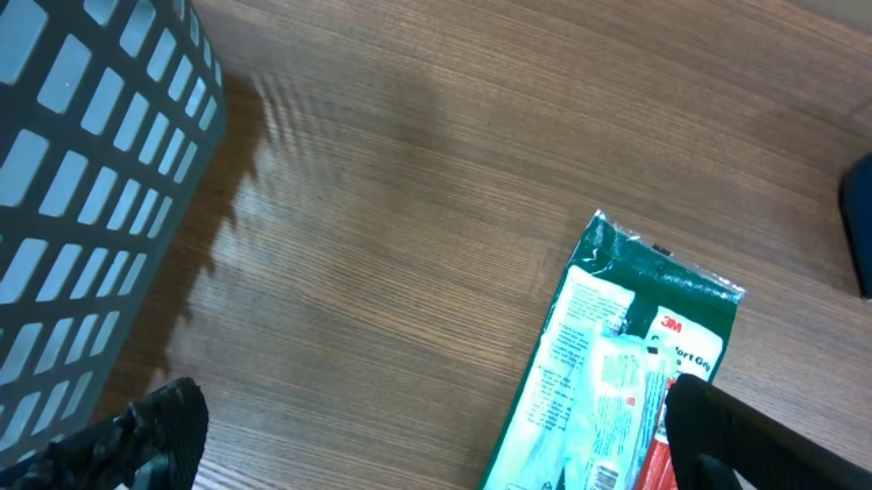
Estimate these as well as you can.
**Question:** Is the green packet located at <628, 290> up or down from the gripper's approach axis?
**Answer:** Down.

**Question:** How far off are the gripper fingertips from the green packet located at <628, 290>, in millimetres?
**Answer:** Approximately 269 millimetres.

